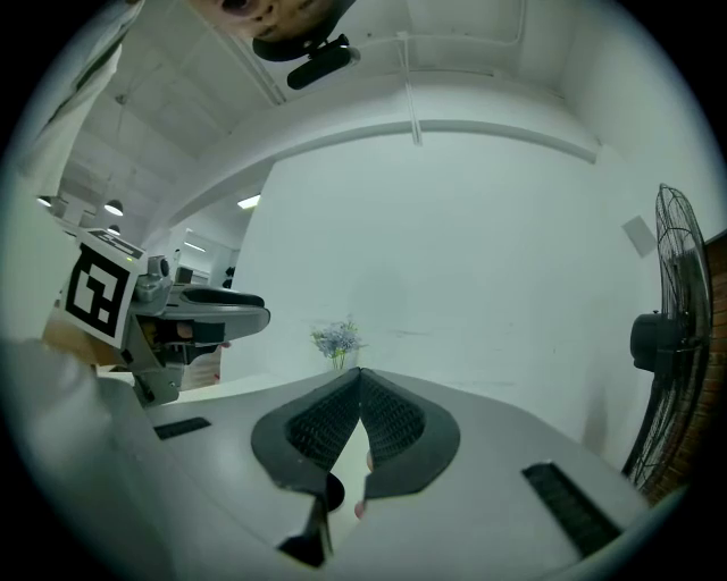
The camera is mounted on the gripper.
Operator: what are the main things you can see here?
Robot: gripper jaws, flowers, a fan, a second gripper with a marker tag, a white wall and part of a person's face
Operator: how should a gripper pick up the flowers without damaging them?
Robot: gently, by the stems
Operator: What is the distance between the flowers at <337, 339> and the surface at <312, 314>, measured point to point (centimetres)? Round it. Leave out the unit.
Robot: 29
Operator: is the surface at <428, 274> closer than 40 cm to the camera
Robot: Nope.
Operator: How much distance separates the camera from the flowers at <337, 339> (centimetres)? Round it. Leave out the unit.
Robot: 41
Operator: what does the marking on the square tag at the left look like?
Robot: it's a blocky black and white pattern, like a fiducial marker.
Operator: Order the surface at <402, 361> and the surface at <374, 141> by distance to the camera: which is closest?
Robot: surface at <402, 361>
